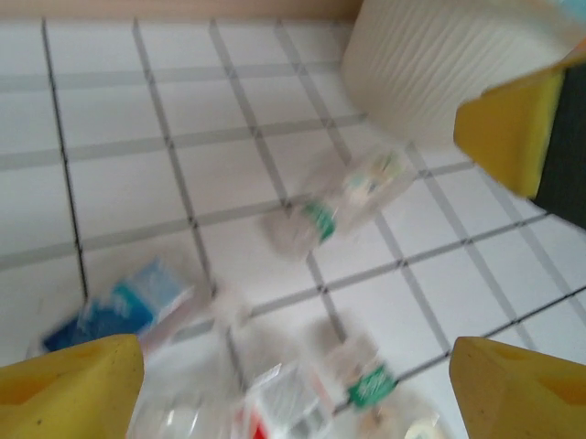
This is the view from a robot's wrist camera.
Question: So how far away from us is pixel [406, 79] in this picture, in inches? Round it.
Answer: Looks like 16 inches.

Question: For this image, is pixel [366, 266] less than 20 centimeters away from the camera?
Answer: No

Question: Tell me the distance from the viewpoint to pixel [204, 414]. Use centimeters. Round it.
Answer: The depth is 28 centimeters.

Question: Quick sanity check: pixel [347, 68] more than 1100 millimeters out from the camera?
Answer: No

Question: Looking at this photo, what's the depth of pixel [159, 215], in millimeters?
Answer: 344 millimeters or so.

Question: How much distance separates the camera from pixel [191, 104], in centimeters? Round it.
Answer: Approximately 42 centimeters.

